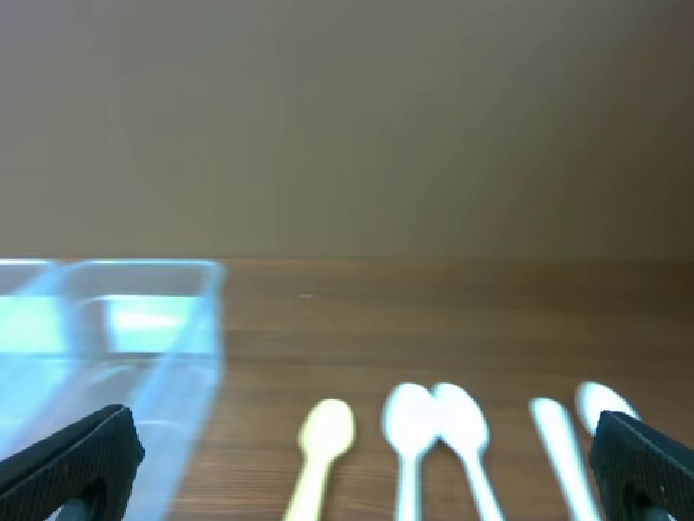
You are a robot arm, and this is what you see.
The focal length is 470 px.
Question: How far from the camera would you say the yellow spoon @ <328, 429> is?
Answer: 34.8cm.

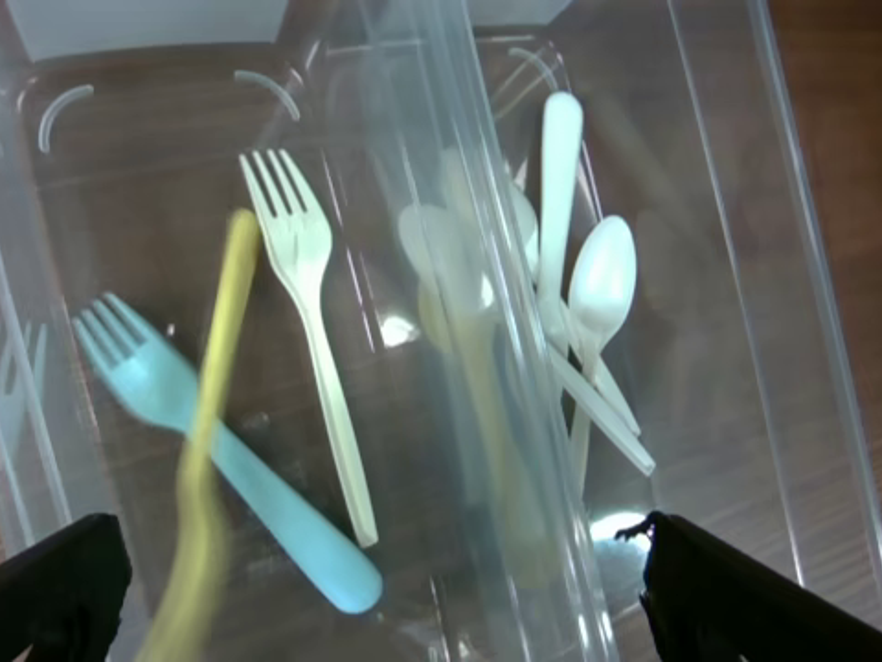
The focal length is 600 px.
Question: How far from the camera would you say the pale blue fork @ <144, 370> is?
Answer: 21.1cm.

